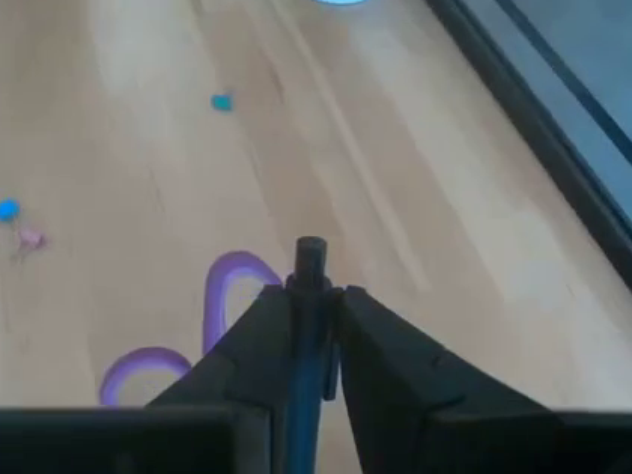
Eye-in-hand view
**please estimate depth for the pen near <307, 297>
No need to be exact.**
10 cm

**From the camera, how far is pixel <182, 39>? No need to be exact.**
43 cm

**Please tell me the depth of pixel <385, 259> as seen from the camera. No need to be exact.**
36 cm

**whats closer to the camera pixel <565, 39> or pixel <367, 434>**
pixel <367, 434>

